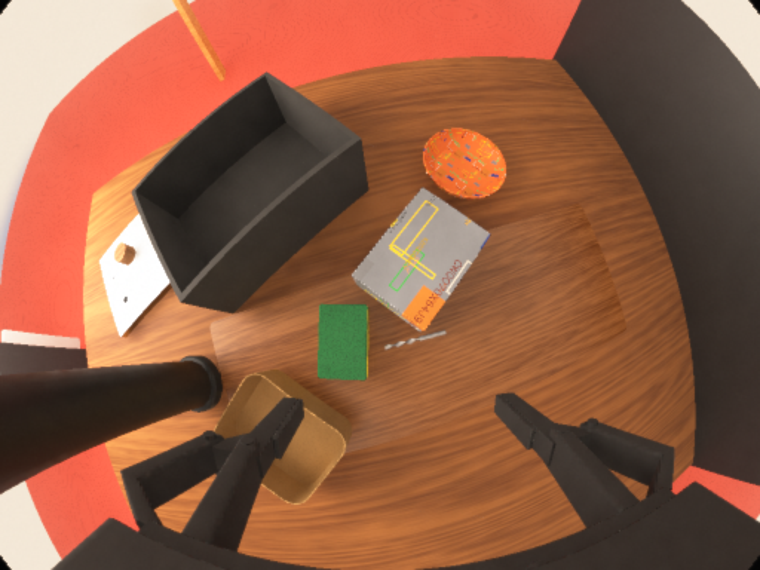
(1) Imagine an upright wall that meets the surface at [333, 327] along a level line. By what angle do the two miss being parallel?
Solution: About 90 deg.
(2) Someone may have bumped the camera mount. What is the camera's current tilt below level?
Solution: About 79 deg.
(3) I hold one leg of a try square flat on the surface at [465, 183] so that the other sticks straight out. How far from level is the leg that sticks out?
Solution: About 90 deg.
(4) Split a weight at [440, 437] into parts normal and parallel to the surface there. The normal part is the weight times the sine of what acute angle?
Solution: About 90 deg.
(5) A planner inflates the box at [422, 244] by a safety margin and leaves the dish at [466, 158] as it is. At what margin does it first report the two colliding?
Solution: About 3.6 cm.
